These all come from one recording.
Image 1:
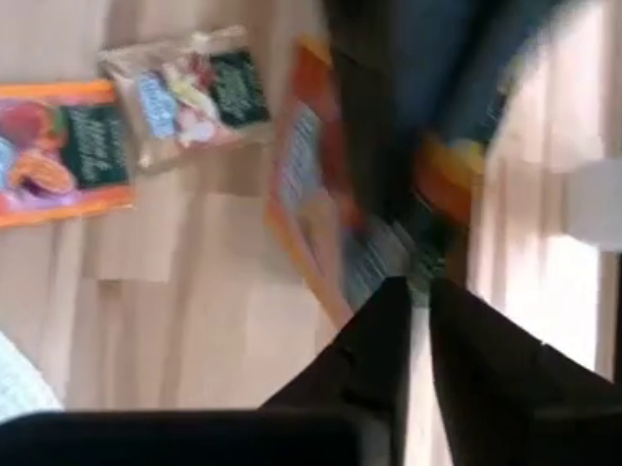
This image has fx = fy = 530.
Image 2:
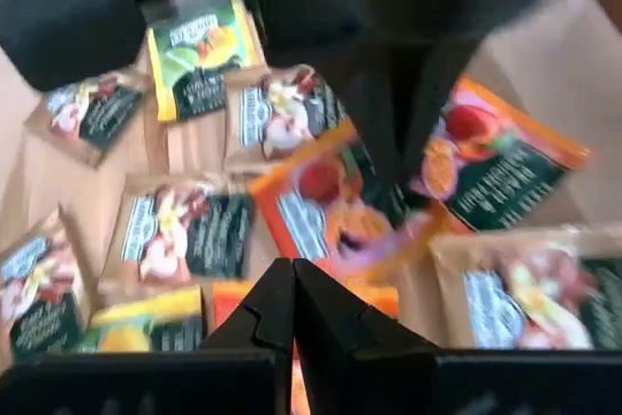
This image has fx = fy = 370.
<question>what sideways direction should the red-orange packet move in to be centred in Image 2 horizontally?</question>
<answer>left</answer>
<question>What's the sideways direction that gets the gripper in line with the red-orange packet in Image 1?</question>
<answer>left</answer>
